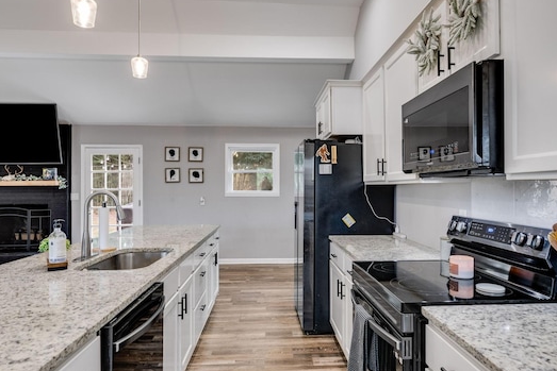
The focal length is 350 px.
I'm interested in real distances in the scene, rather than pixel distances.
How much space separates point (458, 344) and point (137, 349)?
115 centimetres

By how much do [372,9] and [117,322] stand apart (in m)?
2.99

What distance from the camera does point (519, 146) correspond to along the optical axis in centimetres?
115

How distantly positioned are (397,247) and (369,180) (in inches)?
23.7

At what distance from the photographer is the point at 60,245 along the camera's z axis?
1.73m

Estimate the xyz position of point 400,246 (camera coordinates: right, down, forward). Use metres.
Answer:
(0.88, 0.44, 2.48)

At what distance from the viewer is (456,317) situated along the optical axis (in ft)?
3.70

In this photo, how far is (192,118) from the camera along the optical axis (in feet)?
17.4

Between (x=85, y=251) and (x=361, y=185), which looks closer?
(x=85, y=251)

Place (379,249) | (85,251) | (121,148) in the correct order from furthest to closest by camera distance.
(121,148) > (379,249) > (85,251)

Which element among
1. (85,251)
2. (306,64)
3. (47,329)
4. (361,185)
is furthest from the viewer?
(306,64)

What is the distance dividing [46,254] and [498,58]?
2444 millimetres

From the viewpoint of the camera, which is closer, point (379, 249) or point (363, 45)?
point (379, 249)

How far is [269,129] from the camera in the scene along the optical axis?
5.59 meters

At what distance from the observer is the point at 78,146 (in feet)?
18.2

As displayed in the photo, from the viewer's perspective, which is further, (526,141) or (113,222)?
(113,222)

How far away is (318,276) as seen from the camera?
117 inches

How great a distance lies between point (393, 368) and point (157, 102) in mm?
4560

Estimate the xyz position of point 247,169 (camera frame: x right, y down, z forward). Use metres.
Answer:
(-0.50, -0.26, 5.70)

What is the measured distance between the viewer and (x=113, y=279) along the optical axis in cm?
159

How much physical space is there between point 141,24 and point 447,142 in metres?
3.17

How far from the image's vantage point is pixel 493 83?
4.04ft

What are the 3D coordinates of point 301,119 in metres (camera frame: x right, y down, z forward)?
(0.36, -1.01, 5.27)
